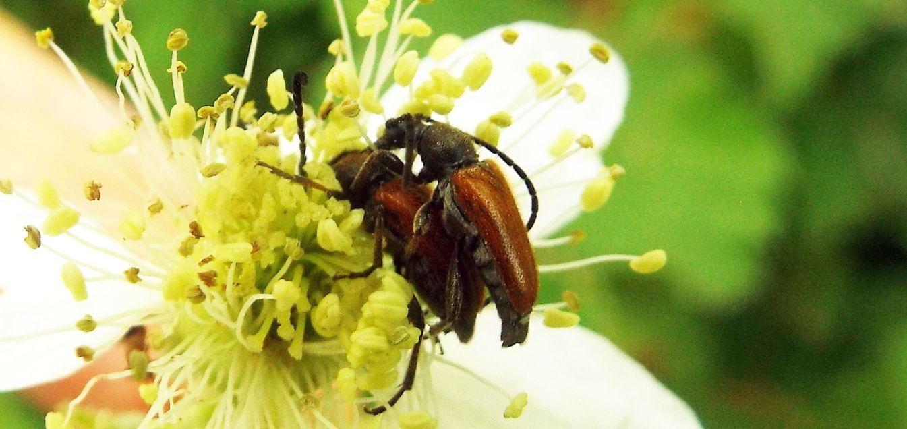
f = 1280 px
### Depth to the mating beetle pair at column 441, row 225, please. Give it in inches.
1.7 in.

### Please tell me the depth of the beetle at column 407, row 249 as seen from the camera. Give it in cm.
4.2 cm.

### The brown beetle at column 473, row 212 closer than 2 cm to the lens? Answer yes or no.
No.

